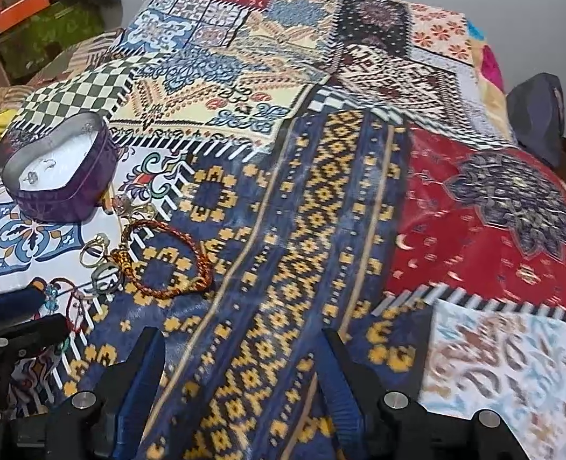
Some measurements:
| the point at column 411, row 139 distance from viewpoint | 23.2 centimetres |
| the point at column 418, row 369 camera distance | 11.8 centimetres |
| the point at column 308, row 112 depth | 26.4 centimetres |
| the point at column 429, row 101 distance from the point at column 477, row 209 | 33.3 centimetres |
| straight-line distance the point at column 418, row 369 to the point at column 388, row 212 | 11.7 centimetres |
